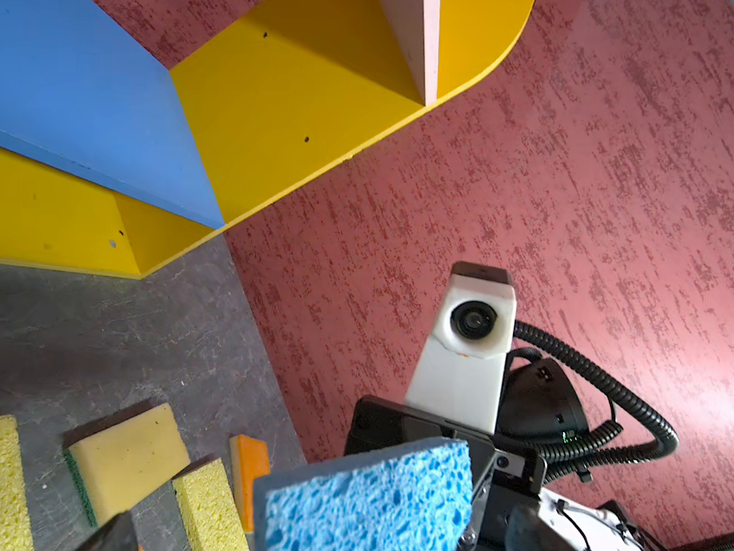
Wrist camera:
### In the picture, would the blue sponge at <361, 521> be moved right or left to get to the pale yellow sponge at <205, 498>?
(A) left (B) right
(A)

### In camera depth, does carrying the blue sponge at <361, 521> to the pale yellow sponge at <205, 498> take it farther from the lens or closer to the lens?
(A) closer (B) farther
(B)

